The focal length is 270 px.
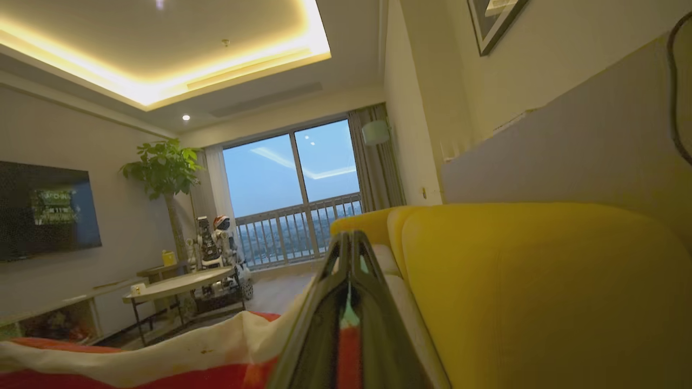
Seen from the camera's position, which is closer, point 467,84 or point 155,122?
point 467,84

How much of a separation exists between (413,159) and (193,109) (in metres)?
2.79

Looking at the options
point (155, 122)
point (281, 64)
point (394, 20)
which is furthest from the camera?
point (155, 122)

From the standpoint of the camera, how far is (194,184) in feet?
10.71

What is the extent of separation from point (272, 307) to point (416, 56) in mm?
2287

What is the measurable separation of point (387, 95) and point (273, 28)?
4.838ft

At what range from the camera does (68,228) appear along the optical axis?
2148 millimetres

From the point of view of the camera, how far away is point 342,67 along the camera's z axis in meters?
3.04

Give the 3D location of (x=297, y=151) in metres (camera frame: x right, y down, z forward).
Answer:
(-0.730, -0.980, 3.981)

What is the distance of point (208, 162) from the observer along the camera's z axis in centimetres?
397.5

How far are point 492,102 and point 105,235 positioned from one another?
11.017 feet

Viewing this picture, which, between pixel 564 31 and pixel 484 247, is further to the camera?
pixel 564 31

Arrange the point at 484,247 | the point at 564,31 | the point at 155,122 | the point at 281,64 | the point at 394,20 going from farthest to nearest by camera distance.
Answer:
the point at 155,122
the point at 281,64
the point at 394,20
the point at 564,31
the point at 484,247

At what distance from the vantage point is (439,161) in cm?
159.7

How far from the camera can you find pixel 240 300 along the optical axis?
271.7cm

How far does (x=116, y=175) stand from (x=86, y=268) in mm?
1016

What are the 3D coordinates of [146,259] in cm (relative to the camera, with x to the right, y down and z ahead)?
(-217.9, 46.9, 287.1)

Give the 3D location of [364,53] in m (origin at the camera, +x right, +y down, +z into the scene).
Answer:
(0.202, -1.770, 2.873)

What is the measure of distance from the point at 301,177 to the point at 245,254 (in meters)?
1.47

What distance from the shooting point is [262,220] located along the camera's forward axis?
13.332 feet

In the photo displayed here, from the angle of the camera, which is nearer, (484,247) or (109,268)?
(484,247)

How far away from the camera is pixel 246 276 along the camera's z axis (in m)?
3.06

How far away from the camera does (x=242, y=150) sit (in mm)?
4109
